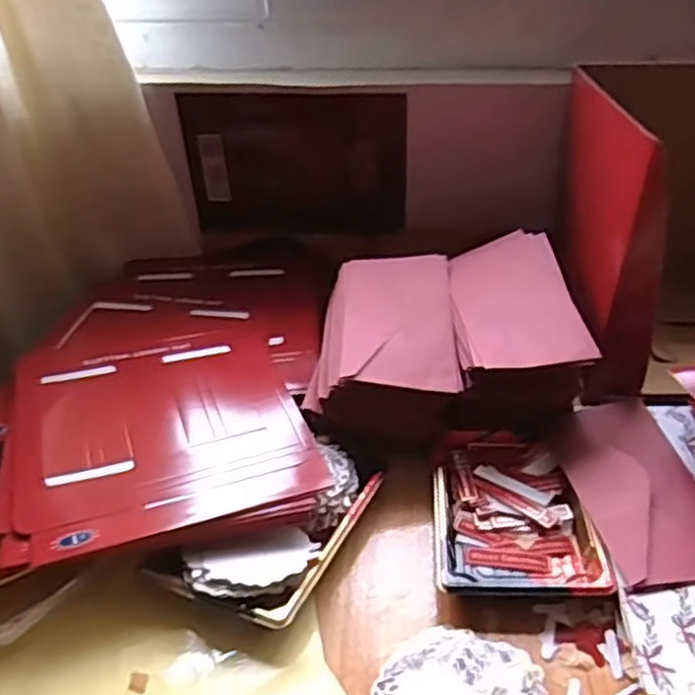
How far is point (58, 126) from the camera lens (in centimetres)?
76.9

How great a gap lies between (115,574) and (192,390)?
0.546 ft

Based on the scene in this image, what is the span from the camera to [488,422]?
23.43 inches

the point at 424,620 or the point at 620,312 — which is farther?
the point at 620,312

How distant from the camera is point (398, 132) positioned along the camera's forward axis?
76.4 centimetres

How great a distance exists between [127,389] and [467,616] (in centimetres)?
32.8

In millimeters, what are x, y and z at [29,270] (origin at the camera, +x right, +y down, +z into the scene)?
(-345, -83, 825)

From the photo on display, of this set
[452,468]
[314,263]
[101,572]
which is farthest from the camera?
[314,263]

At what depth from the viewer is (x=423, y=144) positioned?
0.79 meters

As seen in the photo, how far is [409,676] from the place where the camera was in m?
0.44

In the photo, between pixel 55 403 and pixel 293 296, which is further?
pixel 293 296

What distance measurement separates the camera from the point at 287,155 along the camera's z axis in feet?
2.60

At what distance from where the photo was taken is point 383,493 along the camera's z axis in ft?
1.85

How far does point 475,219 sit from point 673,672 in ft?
1.70

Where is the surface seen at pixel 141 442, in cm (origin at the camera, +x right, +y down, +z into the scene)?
(-15.3, 7.1, 56.1)

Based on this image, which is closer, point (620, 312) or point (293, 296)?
point (620, 312)

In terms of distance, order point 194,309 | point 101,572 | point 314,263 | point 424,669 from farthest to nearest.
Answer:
1. point 314,263
2. point 194,309
3. point 101,572
4. point 424,669

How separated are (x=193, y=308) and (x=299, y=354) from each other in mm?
140

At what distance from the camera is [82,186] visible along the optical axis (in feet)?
2.64

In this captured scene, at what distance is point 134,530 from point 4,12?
532 mm

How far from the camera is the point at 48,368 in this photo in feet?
2.12

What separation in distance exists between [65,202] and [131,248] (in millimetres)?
81

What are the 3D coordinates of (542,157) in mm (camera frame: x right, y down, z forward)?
(205, -200, 767)
